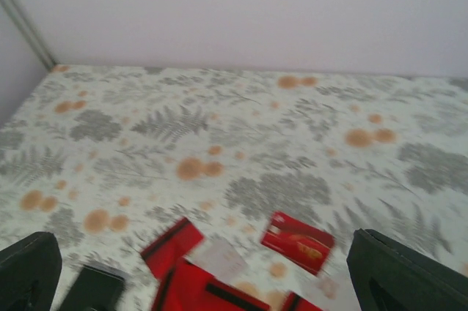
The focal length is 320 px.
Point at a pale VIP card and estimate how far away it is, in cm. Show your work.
Position in the image: (216, 256)
Endpoints: (201, 243), (234, 276)
Size in pixels = sqrt((234 - 201)**2 + (276 - 243)**2) = 47 px
Actual size ~ 6.2 cm
Distance from the camera = focal length * actual size / size in pixels = 320 * 6.2 / 47 = 42.2 cm
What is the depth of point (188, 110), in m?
0.63
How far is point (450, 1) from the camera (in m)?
0.46
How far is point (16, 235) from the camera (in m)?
0.52
